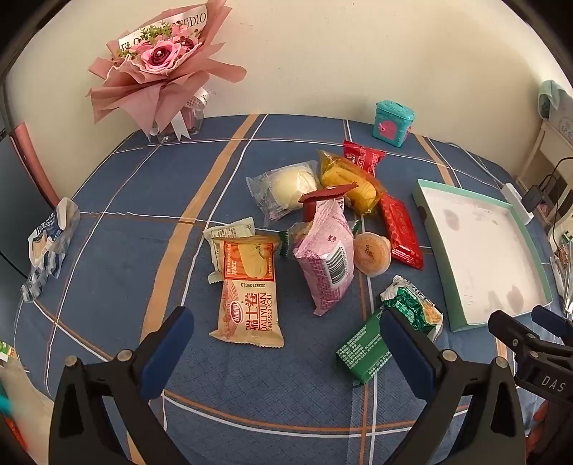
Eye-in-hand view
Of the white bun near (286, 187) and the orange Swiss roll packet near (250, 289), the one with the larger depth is the white bun.
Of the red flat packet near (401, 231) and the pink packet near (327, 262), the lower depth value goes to the pink packet.
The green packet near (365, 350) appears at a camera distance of 16 cm.
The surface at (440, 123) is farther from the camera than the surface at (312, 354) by 23 cm.
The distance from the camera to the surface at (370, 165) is 29 cm.
